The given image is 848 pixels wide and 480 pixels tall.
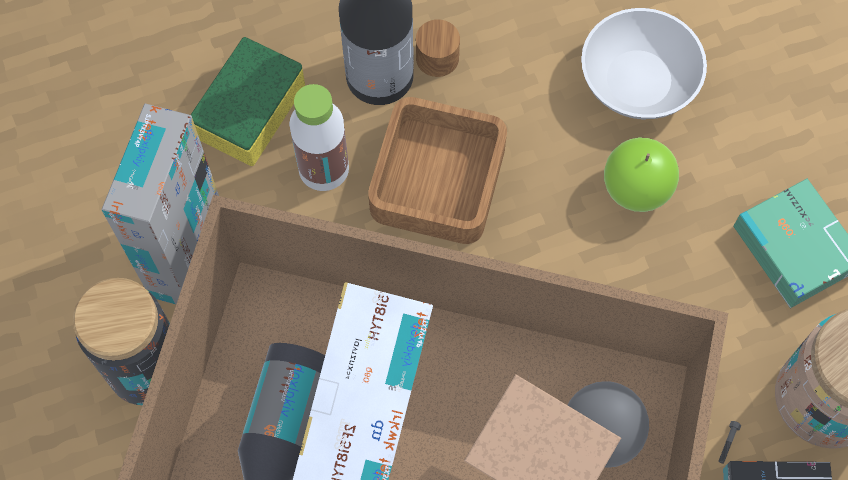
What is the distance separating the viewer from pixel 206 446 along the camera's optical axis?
108.8cm

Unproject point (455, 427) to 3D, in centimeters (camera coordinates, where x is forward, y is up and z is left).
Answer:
(109.4, -15.1, -2.5)

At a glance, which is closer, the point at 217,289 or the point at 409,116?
the point at 217,289

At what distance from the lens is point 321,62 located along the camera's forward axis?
1.224 metres

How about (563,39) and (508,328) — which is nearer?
(508,328)

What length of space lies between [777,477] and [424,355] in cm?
29.5

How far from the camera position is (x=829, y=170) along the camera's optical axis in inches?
46.58

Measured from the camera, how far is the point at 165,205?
99.0cm

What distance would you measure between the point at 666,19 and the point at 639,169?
0.544ft

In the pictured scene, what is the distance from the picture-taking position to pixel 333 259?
1085 millimetres

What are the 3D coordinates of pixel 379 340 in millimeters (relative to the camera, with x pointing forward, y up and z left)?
(988, -73, 32)

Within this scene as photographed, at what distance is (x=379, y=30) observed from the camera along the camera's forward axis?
1097mm

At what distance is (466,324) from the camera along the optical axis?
3.697ft

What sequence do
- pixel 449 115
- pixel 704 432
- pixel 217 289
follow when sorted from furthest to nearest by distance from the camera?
pixel 449 115 → pixel 217 289 → pixel 704 432

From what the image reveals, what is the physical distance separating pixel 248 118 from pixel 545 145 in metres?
0.260

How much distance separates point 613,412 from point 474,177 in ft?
0.843

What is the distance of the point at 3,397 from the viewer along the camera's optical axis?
110.6cm

